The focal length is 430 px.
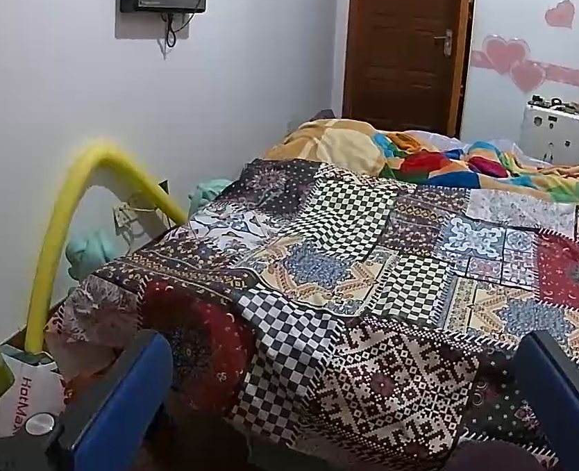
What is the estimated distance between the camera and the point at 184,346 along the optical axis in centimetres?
63.0

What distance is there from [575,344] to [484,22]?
2.22 metres

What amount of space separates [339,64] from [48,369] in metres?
2.96

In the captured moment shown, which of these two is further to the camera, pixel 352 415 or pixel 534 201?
pixel 534 201

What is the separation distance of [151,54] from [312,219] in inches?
39.09

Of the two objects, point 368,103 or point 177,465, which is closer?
point 177,465

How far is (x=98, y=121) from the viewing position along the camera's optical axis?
128.5cm

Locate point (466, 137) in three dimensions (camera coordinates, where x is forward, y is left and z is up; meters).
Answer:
(2.386, -1.066, 0.597)

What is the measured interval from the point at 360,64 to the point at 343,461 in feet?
10.01

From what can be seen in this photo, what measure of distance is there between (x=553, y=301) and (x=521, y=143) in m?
1.66

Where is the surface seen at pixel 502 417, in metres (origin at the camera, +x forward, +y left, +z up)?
(0.492, -0.282, -0.255)

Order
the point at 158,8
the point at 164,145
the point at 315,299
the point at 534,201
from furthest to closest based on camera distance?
the point at 164,145 > the point at 158,8 > the point at 534,201 > the point at 315,299

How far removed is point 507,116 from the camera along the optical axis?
2232 mm

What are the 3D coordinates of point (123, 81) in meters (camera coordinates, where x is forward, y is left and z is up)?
(1.335, 0.590, 0.520)

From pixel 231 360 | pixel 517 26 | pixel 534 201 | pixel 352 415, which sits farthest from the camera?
pixel 517 26

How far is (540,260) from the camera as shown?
0.74 meters

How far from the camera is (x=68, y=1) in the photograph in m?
1.01

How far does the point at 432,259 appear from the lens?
77.1 cm

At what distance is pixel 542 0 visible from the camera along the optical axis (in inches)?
73.65

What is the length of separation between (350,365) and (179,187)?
1.39 metres

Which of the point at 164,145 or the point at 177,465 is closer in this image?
the point at 177,465

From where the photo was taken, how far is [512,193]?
0.89 metres

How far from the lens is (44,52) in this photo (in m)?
1.00
